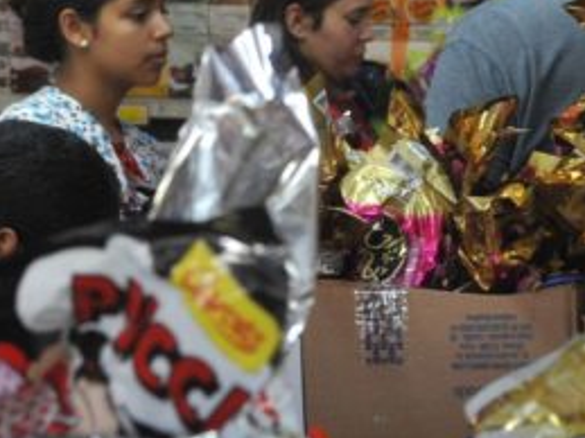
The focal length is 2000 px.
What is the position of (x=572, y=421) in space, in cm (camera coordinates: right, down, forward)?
(18, 13, 127)

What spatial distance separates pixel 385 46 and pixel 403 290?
10.1 ft

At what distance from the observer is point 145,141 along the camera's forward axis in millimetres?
3390

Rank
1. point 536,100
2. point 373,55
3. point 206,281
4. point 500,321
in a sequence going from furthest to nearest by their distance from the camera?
point 373,55, point 536,100, point 500,321, point 206,281

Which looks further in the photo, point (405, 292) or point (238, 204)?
point (405, 292)

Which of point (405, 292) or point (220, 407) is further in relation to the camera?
point (405, 292)

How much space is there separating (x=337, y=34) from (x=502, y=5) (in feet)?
4.33

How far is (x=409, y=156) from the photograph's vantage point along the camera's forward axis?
2.09 m

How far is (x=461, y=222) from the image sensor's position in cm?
201

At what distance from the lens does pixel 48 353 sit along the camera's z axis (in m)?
1.16

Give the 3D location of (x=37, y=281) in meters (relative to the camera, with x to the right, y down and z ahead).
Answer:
(-0.15, 0.04, 1.15)

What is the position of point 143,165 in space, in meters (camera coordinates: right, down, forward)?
(-0.24, -0.09, 3.25)

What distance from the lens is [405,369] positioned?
1.98 metres

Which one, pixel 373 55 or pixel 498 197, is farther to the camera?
pixel 373 55

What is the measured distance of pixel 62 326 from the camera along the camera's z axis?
1.15 metres

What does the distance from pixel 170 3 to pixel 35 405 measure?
13.8 ft

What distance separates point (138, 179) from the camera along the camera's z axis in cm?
315

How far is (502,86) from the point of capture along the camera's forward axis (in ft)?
9.41

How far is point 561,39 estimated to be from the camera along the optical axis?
2.88 meters

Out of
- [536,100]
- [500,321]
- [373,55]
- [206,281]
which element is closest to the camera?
[206,281]

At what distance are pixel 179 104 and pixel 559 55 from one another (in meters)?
2.44

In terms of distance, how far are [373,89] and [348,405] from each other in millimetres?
2504

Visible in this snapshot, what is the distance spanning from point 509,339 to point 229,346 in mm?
839
